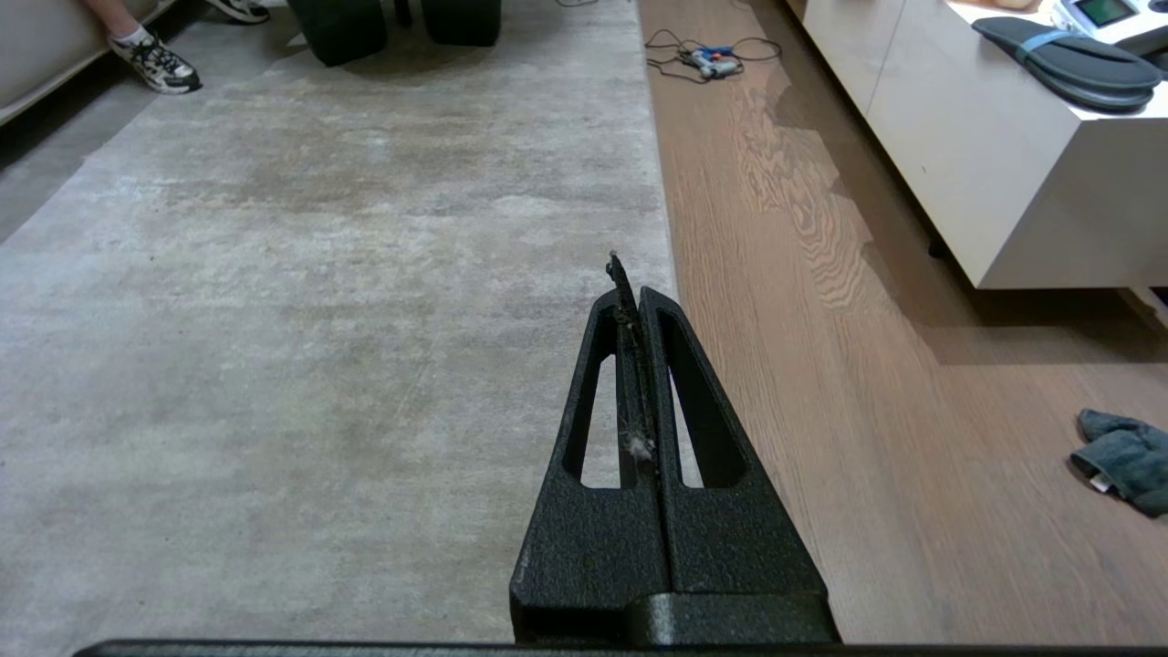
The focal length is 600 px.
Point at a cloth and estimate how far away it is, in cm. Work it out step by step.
Pixel: (1125, 456)
Opposite edges: (1115, 497), (1132, 418)
Size in the image = √((1132 − 1115)² + (497 − 418)²) = 81 px
Actual size ≈ 11.7 cm
Depth = focal length × actual size ÷ size in the image = 600 × 11.7 ÷ 81 = 86.7 cm
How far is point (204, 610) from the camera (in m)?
0.755
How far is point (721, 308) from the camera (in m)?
1.106
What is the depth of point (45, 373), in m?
1.017
